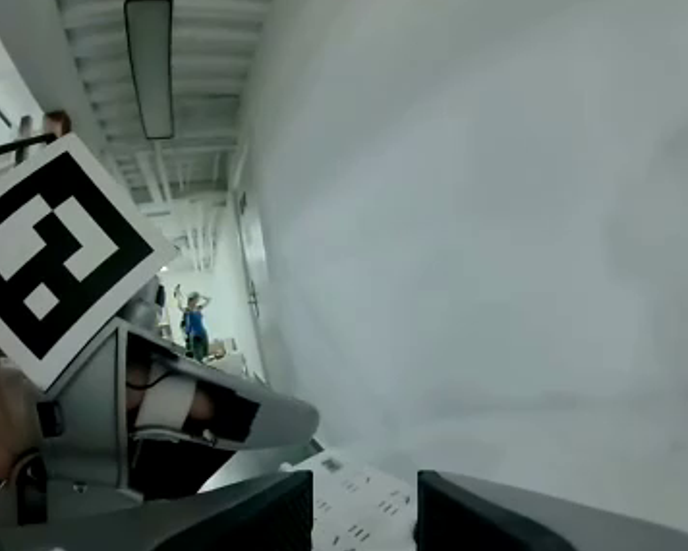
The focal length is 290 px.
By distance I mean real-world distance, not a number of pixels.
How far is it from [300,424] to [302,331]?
141.2 cm

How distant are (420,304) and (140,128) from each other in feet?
9.43

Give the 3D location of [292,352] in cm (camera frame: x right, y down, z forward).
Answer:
(-33.3, 48.9, 180.0)

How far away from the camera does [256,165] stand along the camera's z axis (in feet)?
6.39

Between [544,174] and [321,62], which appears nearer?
[544,174]

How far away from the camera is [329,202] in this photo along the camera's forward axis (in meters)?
1.02

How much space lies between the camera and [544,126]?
1.169 feet

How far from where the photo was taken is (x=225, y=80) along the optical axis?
1.97 m

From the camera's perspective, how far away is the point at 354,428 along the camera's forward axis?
1.10 metres

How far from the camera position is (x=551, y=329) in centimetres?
37.2

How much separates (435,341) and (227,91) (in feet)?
8.13

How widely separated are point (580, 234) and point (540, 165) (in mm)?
118

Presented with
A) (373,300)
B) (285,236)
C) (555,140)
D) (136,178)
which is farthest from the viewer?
(136,178)

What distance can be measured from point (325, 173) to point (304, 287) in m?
0.57

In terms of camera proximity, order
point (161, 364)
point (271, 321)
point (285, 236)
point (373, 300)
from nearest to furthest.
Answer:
1. point (161, 364)
2. point (373, 300)
3. point (285, 236)
4. point (271, 321)

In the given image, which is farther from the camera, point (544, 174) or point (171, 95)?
point (171, 95)

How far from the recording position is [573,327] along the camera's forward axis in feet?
1.12

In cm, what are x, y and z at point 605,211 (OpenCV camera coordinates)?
(32.9, -9.6, 29.6)

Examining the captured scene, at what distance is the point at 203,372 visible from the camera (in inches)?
4.48

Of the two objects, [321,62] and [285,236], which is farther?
[285,236]

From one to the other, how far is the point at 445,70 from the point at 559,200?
337 millimetres

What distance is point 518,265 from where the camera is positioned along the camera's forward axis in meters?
0.42

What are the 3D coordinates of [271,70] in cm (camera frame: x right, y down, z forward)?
(-38.8, -111.4, 143.9)
